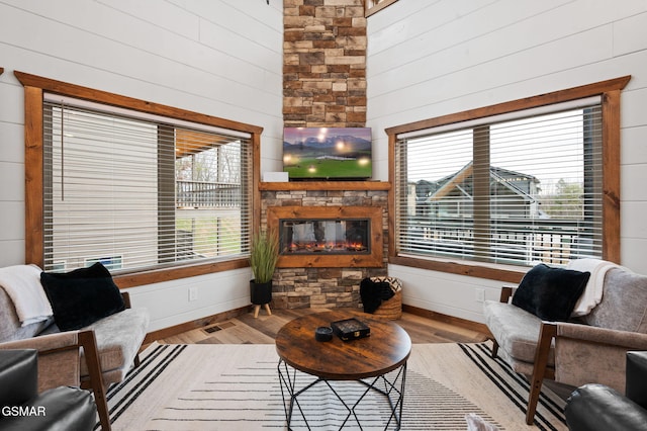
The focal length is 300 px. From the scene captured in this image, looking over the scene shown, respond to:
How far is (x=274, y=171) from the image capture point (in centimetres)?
389

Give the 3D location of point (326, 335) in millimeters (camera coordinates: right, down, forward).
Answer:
(14, 680, 1712)

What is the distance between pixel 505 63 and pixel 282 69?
2546 mm

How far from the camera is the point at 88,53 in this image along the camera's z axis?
8.21 feet

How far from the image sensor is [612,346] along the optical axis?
1.63 metres

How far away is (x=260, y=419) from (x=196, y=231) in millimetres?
2112

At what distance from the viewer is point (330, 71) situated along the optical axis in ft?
12.8

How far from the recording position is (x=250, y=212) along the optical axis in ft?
12.2

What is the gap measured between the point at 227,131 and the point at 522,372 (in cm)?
343

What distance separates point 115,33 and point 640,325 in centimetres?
433

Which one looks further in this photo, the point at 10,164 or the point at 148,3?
the point at 148,3

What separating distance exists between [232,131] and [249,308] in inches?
83.6

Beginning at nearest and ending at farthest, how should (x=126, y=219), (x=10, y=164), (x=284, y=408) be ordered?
1. (x=284, y=408)
2. (x=10, y=164)
3. (x=126, y=219)

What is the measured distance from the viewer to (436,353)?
2.59 meters

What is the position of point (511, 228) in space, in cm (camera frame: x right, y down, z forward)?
(187, 13, 300)

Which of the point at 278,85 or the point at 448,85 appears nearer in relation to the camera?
the point at 448,85

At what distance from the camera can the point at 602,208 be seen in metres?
2.47

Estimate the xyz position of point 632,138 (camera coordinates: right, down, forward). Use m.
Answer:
(2.39, -0.60, 2.33)

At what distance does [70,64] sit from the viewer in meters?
2.42

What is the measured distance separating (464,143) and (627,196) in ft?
4.60

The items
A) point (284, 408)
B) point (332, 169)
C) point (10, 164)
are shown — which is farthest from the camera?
point (332, 169)

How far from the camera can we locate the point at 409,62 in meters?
3.57

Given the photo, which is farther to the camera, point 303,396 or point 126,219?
point 126,219
